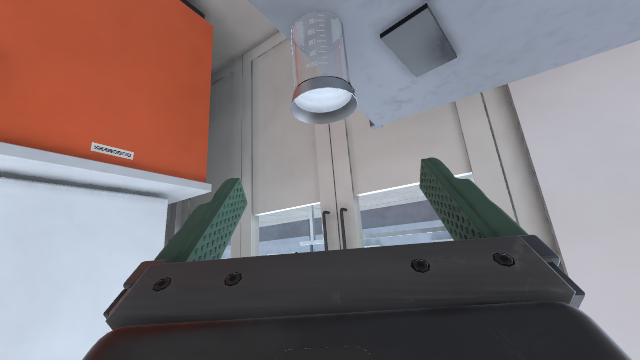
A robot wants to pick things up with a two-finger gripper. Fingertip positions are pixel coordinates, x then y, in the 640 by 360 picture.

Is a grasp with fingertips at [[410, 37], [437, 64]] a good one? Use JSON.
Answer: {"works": false, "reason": "finger_hits_object"}

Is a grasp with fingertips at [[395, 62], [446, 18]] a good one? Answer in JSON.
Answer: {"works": true}

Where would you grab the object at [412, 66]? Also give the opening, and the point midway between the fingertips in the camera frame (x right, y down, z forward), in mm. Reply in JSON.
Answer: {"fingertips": [[392, 61], [452, 26]], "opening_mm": 88, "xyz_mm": [143, -192, 370]}

